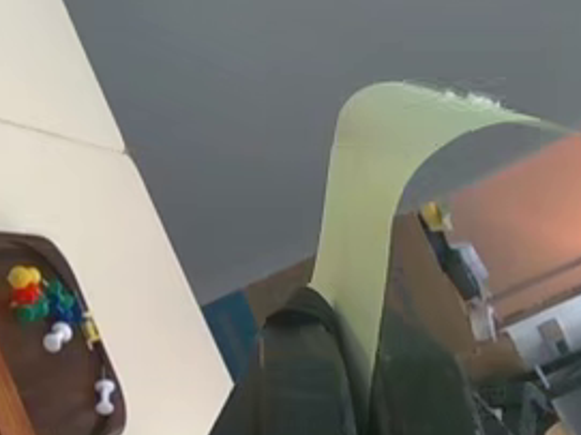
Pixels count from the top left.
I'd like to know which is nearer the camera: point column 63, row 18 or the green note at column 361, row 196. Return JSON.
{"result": "green note at column 361, row 196"}
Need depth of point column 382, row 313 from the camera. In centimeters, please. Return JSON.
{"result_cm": 8.3}
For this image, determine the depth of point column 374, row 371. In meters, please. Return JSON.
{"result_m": 0.076}
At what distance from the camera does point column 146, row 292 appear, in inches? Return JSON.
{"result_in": 18.8}
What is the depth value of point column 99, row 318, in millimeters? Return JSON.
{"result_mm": 391}
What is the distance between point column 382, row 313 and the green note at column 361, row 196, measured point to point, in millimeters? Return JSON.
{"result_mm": 13}
